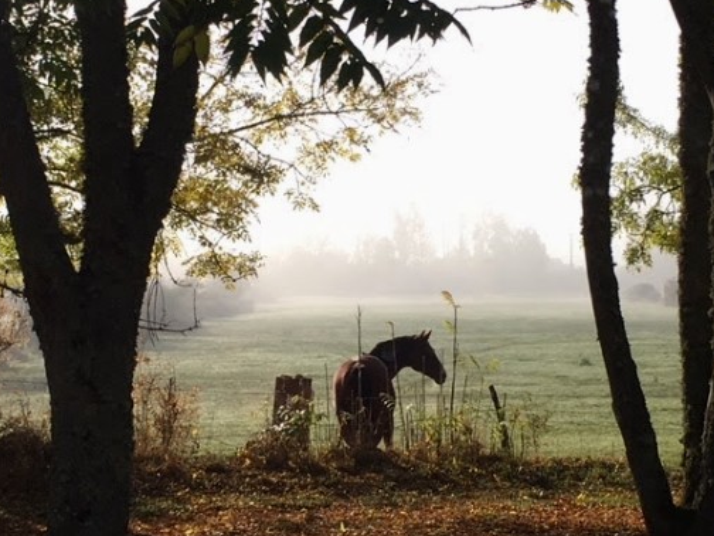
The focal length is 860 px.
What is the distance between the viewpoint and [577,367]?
4619 cm

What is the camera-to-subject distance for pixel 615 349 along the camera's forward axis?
17.7 feet

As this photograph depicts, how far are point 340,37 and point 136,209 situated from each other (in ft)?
6.83

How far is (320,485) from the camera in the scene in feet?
38.1

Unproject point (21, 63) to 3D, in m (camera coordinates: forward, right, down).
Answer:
(8.33, -3.23, -1.97)

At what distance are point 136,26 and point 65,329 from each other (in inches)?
72.2

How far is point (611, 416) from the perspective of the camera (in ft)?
91.2

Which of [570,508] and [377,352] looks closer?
[570,508]

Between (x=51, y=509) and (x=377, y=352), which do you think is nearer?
(x=51, y=509)

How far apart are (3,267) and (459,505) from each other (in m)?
9.85

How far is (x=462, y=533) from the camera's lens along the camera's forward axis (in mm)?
8229

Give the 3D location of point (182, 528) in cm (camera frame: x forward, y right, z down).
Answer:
(911, -186, 276)

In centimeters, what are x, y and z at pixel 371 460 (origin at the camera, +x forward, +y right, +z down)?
(1270, 22, 285)

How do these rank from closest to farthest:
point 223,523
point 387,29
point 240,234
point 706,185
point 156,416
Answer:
point 387,29, point 706,185, point 223,523, point 156,416, point 240,234

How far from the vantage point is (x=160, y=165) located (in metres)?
5.38

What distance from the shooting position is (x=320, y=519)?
944 cm

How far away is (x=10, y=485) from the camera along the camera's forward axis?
10.8 m

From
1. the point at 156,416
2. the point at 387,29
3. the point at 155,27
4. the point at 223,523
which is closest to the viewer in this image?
the point at 387,29

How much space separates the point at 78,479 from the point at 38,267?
1272 mm

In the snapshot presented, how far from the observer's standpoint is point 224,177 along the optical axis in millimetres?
15914

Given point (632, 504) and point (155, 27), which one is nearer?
point (155, 27)

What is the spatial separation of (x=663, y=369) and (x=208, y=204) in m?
33.2

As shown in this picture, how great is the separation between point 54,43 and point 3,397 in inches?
1219
